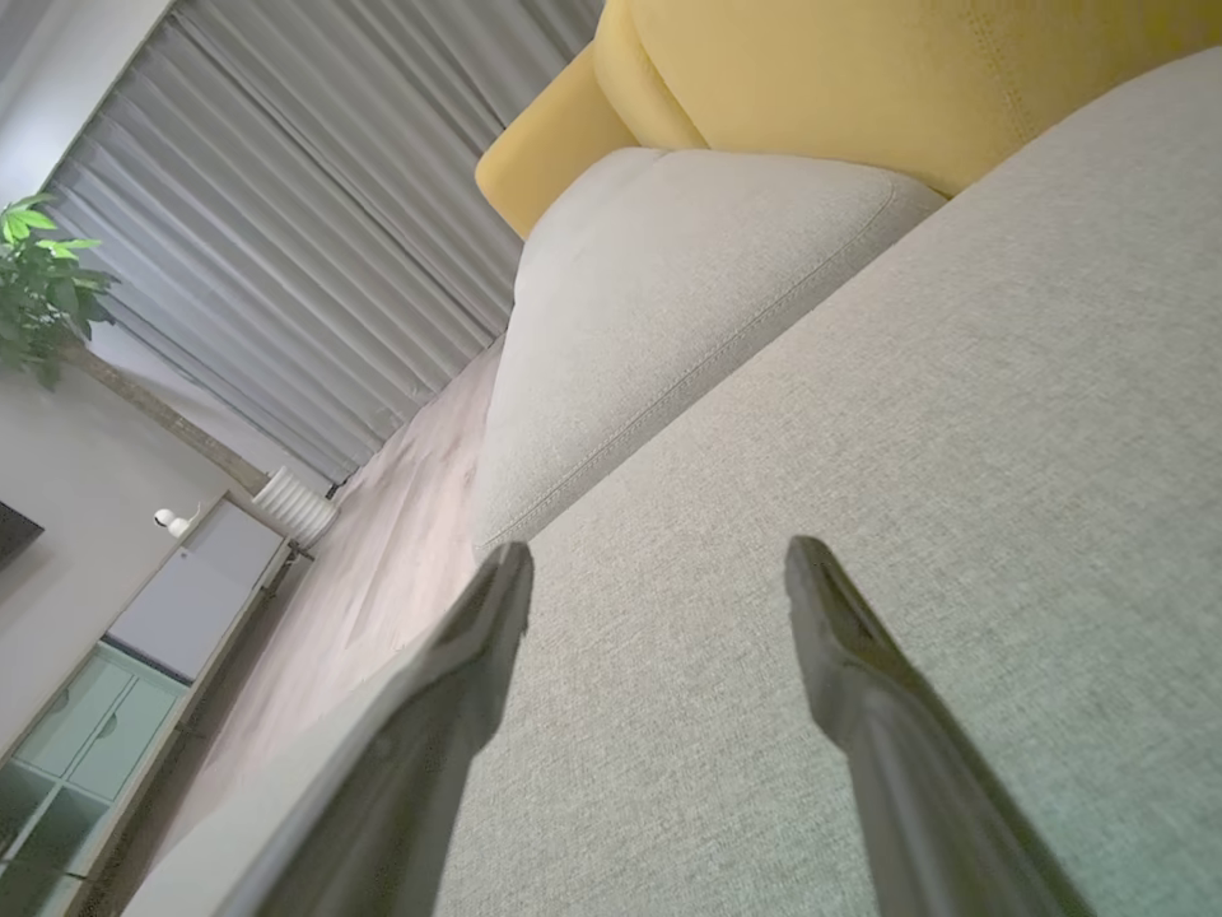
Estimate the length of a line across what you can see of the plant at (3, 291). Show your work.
True span ~ 66.2 cm
Endpoints: (3, 209), (3, 367)
Span in the image = 367 - 209 = 158 px
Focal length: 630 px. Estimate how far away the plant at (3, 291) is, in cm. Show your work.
Depth = focal length * true span / span in the image = 630 * 66.2 / 158 = 264.0 cm
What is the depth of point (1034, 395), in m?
0.207
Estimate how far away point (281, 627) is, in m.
2.485
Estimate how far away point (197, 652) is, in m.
2.218
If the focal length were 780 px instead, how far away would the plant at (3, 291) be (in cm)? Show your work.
Depth = focal length * true span / span in the image = 780 * 66.2 / 158 = 326.8 cm
